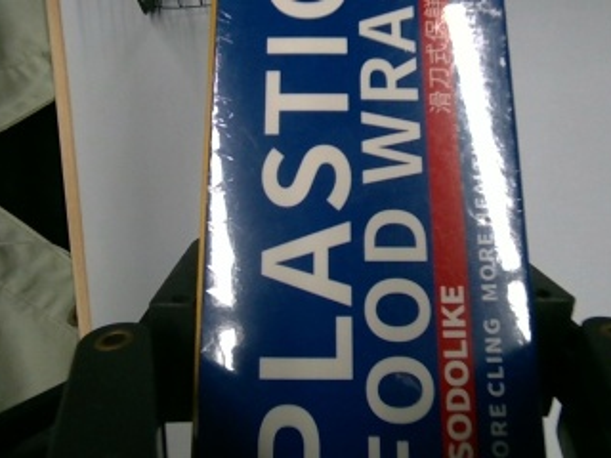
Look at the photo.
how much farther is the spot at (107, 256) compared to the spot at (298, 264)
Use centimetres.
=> 19.0 cm
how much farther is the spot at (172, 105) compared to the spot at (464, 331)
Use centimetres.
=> 20.1 cm
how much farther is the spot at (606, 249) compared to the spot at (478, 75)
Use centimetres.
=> 20.7 cm
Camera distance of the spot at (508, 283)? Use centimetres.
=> 6.0 cm
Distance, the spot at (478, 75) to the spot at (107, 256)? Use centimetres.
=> 24.0 cm
